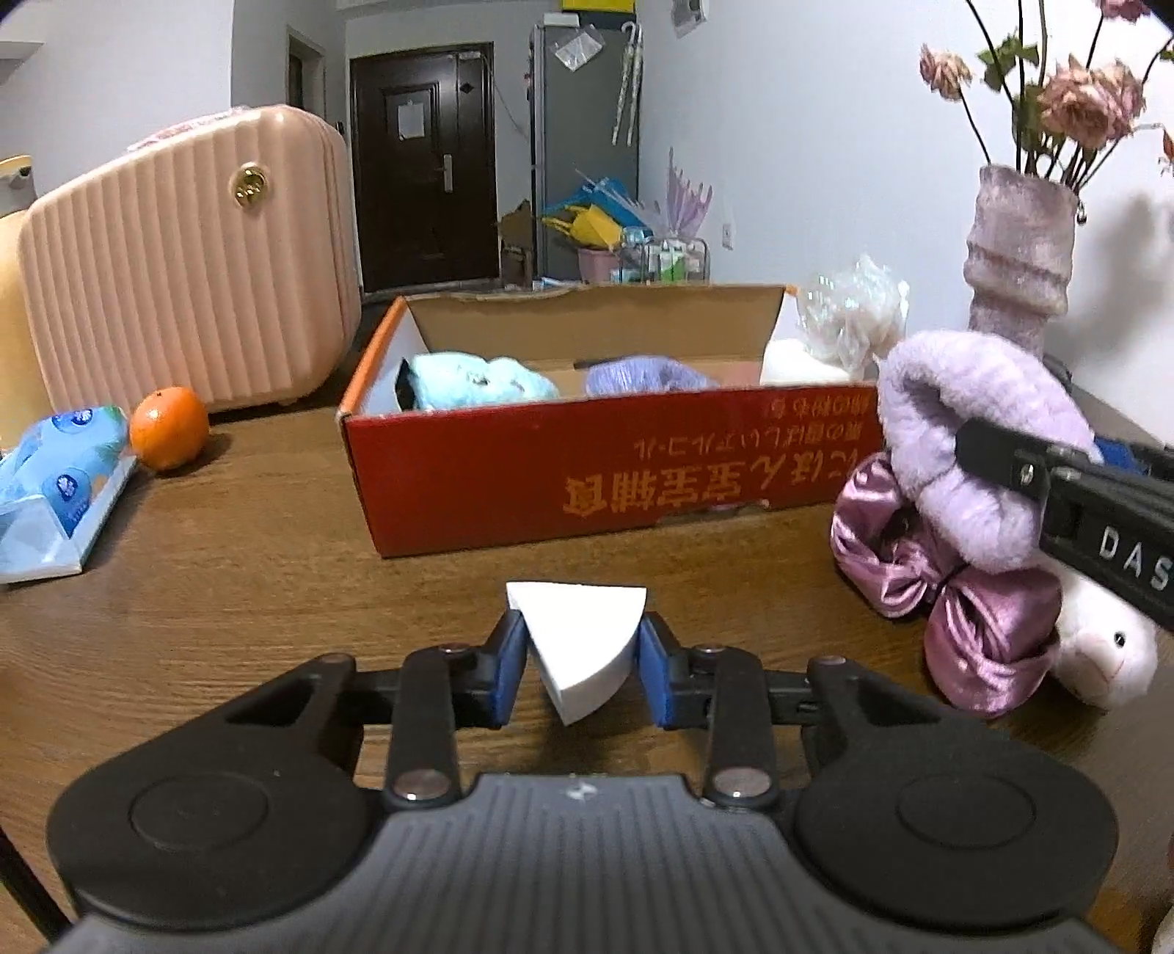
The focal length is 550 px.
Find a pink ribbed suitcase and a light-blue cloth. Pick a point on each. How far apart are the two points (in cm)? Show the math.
Pink ribbed suitcase: at (197, 263), depth ≈ 29.9 cm
Light-blue cloth: at (446, 379), depth ≈ 31.0 cm
Difference in the image plane ≈ 22.2 cm
Depth difference = 31.0 - 29.9 = 1.1 cm
Distance = sqrt(difference in the image plane^2 + depth difference^2) = sqrt(22.2^2 + 1.1^2) = 22.2 cm
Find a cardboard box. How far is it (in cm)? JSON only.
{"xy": [577, 465], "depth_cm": 22.9}
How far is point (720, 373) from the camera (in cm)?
43.6
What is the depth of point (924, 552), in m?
0.19
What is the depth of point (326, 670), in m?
0.09
